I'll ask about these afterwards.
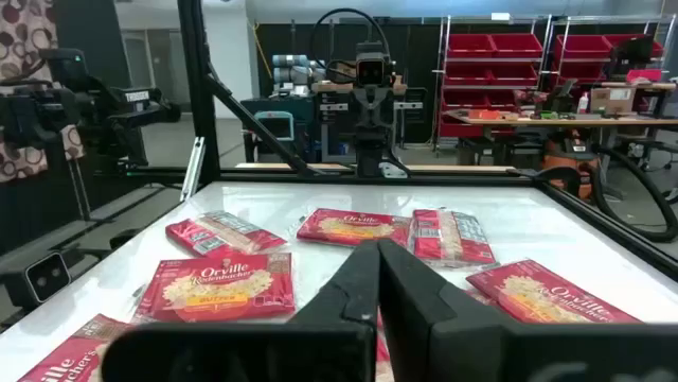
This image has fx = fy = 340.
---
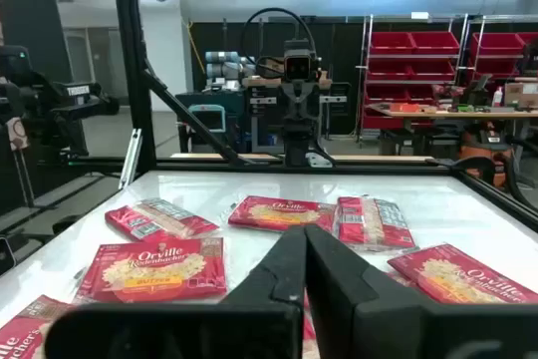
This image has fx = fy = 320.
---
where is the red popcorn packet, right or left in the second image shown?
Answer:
left
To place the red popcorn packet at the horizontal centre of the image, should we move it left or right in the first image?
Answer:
right
